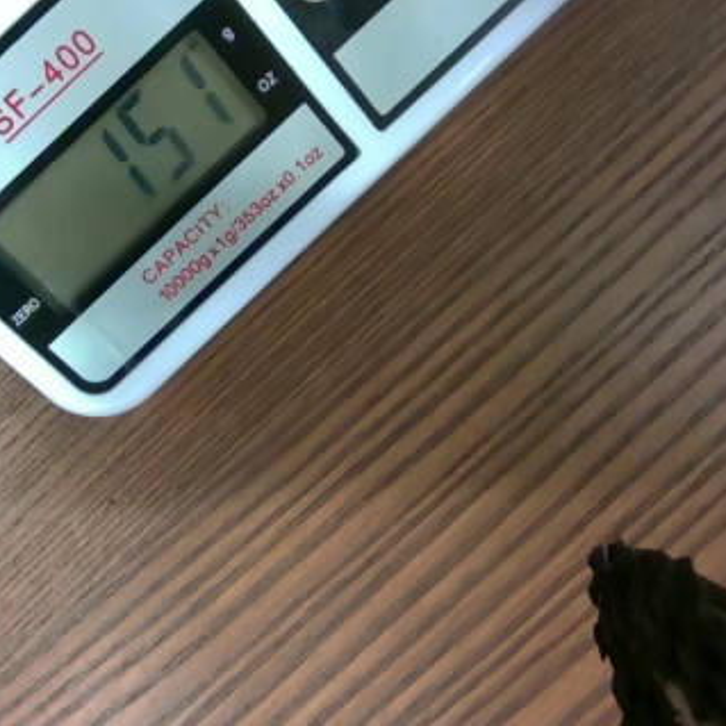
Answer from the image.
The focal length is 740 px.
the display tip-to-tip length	2.0 inches
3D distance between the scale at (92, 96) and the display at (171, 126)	0.6 inches
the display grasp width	0.8 inches
